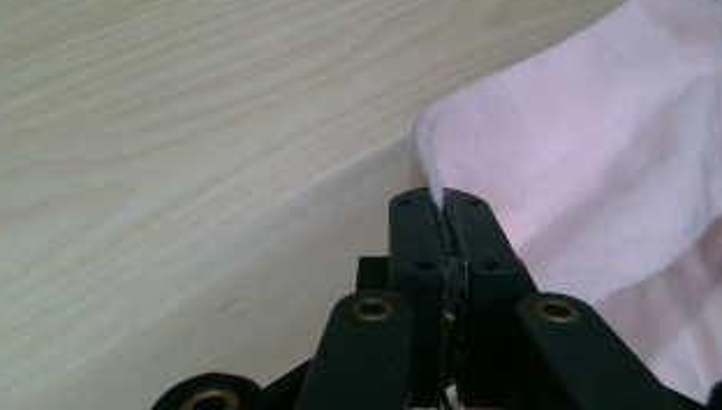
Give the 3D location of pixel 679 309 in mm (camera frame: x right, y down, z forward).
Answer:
(136, 44, 205)

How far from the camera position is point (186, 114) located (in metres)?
0.217

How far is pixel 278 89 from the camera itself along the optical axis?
0.231 m

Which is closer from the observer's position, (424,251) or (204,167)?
(424,251)

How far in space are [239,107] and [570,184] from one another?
14.4 centimetres

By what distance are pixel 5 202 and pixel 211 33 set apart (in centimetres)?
11.1

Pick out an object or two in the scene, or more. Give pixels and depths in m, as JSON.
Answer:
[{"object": "fabric", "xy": [514, 158], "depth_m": 0.142}, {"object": "sock", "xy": [642, 137], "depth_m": 0.149}]

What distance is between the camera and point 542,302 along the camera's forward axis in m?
0.073

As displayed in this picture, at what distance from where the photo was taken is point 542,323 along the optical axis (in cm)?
6.9

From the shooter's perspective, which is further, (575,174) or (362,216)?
(362,216)

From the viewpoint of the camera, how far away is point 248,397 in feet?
0.201

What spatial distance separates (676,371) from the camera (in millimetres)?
195

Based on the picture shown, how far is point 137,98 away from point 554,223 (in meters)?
0.175

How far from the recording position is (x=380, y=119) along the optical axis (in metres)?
0.232

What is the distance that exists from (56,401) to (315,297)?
8.7 cm

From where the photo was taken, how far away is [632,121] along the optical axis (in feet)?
0.497

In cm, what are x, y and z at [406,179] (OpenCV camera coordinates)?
(2.0, -1.1, 21.9)

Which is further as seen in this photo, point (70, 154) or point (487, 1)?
point (487, 1)
